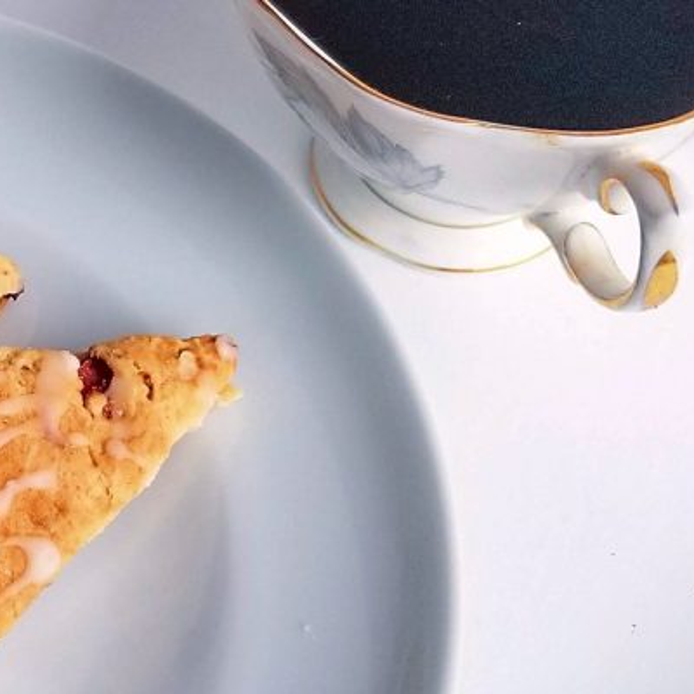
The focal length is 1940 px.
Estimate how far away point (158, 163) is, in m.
0.375
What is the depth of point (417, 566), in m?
0.333
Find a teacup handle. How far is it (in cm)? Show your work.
Pixel: (595, 250)
Opposite edges: (604, 304), (642, 162)
Apparent size = √((642 - 604)² + (304 - 162)²) = 147 px
Physical size ≈ 2.5 cm
Distance from the camera = focal length · physical size / apparent size = 1940 · 2.5 / 147 = 33.0 cm
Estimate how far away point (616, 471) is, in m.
0.358
